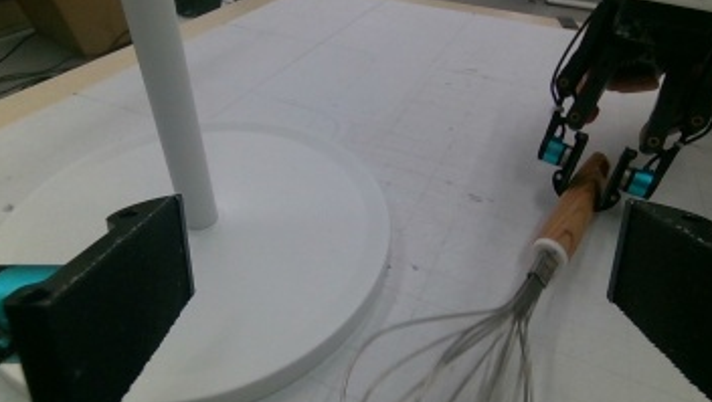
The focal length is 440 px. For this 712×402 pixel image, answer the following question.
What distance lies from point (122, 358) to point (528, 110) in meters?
0.375

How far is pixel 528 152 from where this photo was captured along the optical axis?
326 mm

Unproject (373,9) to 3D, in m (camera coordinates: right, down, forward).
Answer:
(0.023, -0.258, 0.582)

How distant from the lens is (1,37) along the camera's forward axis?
6.707ft

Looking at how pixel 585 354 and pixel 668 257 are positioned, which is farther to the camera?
pixel 585 354

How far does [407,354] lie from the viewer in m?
0.195

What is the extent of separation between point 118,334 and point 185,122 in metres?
0.147

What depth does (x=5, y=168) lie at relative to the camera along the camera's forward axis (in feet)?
0.938

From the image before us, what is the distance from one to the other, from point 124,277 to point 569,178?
0.835 ft

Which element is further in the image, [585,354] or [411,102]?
[411,102]

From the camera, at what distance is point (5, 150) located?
0.990 ft

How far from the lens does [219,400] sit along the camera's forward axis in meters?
0.168

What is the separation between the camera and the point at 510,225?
26.4 centimetres

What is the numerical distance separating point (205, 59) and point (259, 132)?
0.563 ft

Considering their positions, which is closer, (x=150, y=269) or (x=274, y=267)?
(x=150, y=269)

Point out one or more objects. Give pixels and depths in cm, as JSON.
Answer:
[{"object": "handle", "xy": [573, 201], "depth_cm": 25.0}]

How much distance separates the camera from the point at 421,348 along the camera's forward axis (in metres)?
0.197

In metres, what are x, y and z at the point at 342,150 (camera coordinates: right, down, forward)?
(-0.009, -0.035, 0.299)
